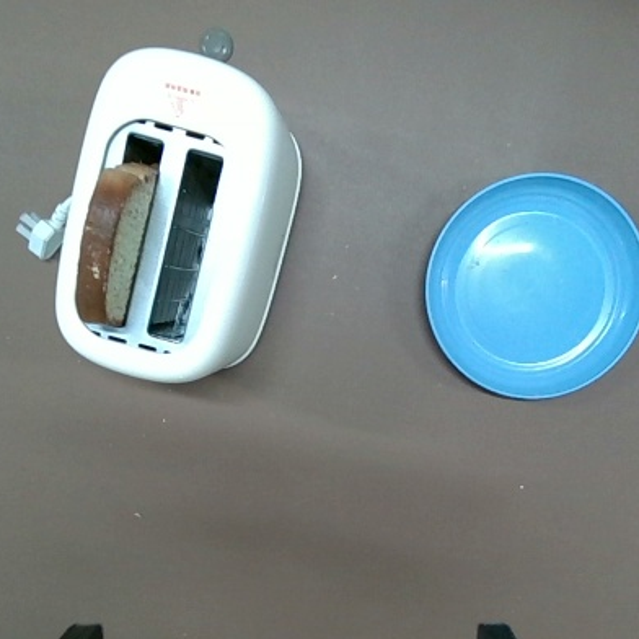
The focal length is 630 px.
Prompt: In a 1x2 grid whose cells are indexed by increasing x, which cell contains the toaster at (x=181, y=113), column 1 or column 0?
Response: Column 0.

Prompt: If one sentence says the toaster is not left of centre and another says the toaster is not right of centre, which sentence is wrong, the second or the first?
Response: The first.

